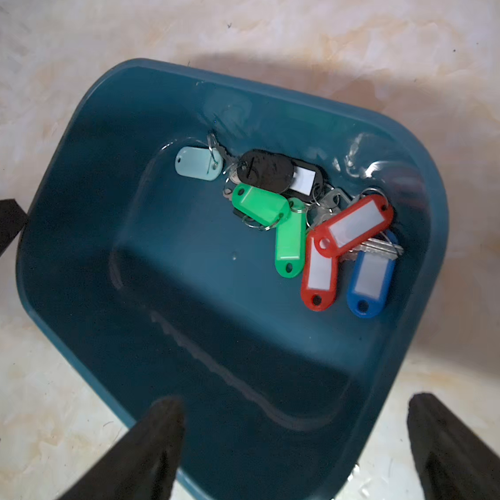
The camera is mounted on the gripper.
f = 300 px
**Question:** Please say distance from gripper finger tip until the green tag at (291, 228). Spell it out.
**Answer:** eleven centimetres

